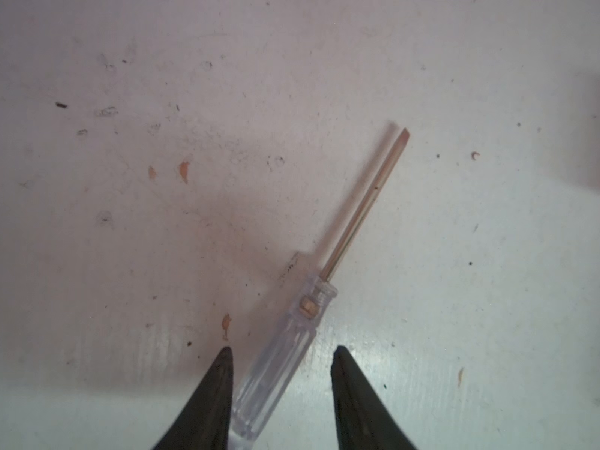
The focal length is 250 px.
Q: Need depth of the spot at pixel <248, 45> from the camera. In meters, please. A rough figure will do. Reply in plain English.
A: The distance from the camera to the spot at pixel <248, 45> is 0.10 meters.
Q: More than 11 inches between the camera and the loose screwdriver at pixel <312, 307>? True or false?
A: False.
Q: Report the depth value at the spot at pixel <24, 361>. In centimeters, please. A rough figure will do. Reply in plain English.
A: Seen from the camera, the spot at pixel <24, 361> lies at a depth of 9 centimeters.
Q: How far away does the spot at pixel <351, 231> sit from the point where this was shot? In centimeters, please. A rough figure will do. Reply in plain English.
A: The spot at pixel <351, 231> has a depth from the camera of 12 centimeters.
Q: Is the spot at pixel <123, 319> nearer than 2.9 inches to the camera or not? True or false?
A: False.
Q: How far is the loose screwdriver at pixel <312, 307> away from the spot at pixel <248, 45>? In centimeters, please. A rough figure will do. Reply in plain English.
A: As the crow flies, the loose screwdriver at pixel <312, 307> to the spot at pixel <248, 45> is 11 centimeters.
